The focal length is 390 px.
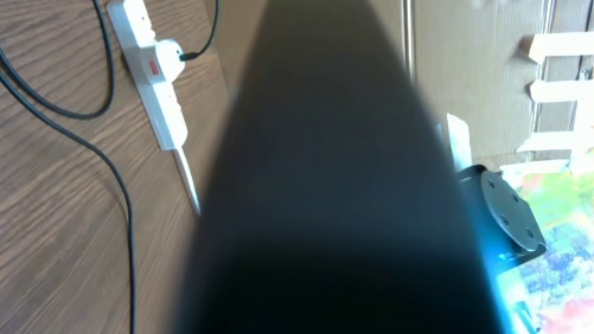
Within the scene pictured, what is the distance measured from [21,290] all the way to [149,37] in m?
0.340

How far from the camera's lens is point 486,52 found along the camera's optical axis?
2.875 feet

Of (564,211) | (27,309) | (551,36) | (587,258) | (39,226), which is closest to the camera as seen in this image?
(27,309)

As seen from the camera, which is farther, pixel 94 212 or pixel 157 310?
pixel 157 310

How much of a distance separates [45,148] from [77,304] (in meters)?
0.148

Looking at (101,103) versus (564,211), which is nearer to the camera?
(101,103)

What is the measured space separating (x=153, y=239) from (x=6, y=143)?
236mm

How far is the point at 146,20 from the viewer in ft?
1.686

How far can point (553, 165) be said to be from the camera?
100.4 cm

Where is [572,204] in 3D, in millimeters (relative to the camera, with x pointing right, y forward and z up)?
(785, 1057, -107)

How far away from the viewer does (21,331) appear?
307mm

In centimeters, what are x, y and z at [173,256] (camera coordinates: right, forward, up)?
(-17.8, 56.5, -13.0)

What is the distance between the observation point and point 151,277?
0.501 meters

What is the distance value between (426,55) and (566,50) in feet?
1.052

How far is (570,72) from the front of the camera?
88.2cm

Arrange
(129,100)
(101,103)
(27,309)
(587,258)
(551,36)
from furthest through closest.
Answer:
(587,258) > (551,36) > (129,100) > (101,103) > (27,309)

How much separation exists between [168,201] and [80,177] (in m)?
0.188

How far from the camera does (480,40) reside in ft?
2.840

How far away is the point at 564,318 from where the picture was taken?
128.1 centimetres

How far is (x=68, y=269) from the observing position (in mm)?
362

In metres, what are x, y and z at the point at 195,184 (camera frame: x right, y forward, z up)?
(-0.175, 0.673, -0.030)
